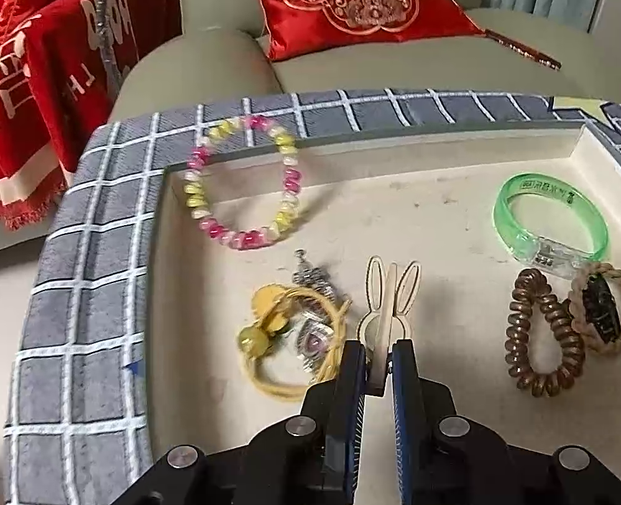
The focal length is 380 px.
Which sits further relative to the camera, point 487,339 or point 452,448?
point 487,339

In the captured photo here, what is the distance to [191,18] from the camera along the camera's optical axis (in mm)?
746

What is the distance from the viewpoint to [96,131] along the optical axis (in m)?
0.299

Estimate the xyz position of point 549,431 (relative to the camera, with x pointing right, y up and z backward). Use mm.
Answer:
(101, -80, -131)

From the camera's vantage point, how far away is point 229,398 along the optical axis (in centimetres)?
15.5

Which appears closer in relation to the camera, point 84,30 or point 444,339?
point 444,339

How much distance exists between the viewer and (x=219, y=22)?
0.736 metres

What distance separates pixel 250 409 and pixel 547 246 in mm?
167

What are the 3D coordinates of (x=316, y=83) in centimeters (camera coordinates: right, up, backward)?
(0.2, 25.2, -53.6)

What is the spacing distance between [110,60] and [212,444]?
585 millimetres

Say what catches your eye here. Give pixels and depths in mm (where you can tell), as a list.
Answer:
- tray (438, 201): 216 mm
- yellow tie (292, 335)
- beaded bracelet (245, 189)
- cream rabbit-ear clip (390, 298): 137 mm

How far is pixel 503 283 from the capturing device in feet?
0.588

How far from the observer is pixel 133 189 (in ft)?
0.811

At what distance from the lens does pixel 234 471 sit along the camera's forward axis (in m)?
0.070

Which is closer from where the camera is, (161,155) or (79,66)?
(161,155)

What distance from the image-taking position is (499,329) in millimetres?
164

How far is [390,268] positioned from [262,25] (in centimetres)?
77.2

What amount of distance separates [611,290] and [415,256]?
4.48 inches
